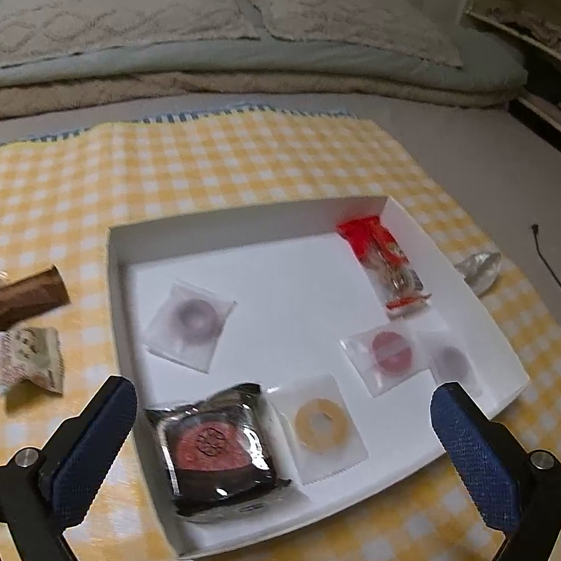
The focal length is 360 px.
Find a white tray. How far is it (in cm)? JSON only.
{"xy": [302, 292], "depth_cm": 34.2}
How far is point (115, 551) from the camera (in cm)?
16.7
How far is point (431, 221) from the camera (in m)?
0.469
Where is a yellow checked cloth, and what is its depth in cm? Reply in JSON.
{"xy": [19, 208], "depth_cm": 34.6}
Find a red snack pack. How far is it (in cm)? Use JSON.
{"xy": [397, 285], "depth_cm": 33.9}
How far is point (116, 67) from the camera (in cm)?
56.7
